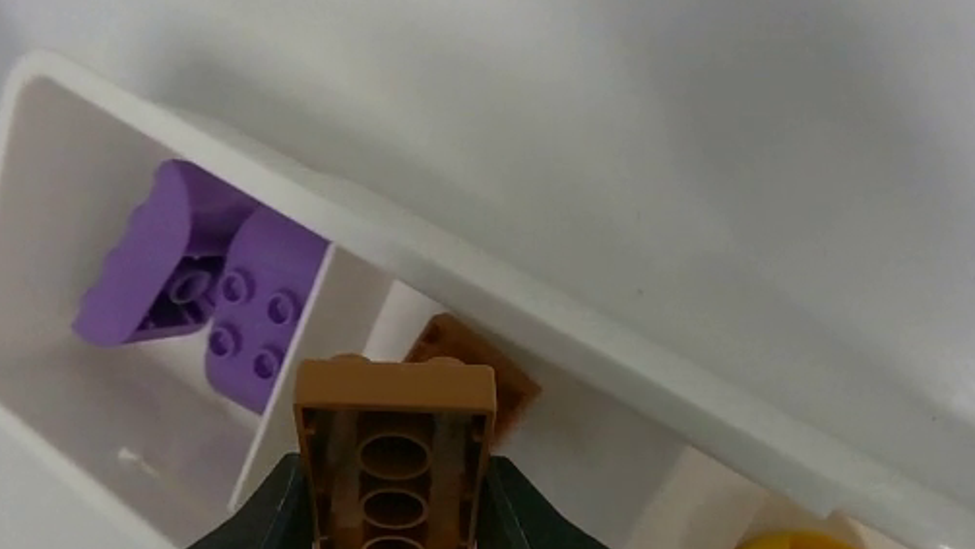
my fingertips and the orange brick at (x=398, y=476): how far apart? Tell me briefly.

The orange brick at (x=398, y=476) sits 0.7 inches from the gripper's fingertips.

